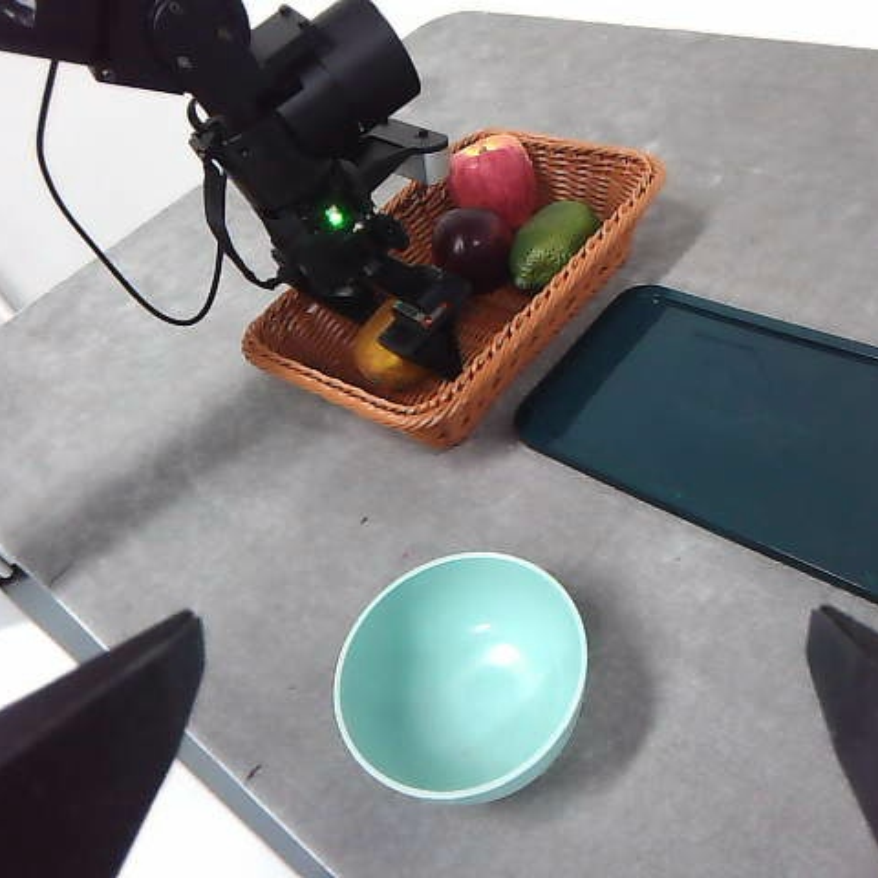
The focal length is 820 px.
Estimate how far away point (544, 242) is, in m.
0.568
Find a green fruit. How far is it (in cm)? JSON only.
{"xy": [547, 238], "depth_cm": 56.8}
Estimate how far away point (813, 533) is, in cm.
43.9
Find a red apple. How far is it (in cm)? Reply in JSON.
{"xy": [491, 176], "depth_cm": 61.3}
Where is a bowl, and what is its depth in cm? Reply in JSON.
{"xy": [458, 677], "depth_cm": 42.3}
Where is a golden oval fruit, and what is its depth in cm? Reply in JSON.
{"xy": [374, 352], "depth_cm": 54.1}
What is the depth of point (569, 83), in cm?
82.9
